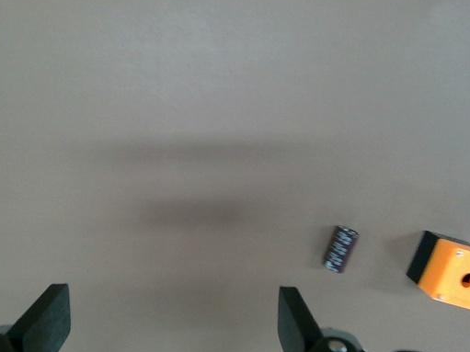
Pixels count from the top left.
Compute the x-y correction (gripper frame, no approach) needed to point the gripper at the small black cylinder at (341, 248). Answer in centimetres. Right 20.8 centimetres / down 9.2 centimetres.
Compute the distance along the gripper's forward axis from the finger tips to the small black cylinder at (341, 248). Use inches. Approximately 12.4 inches.
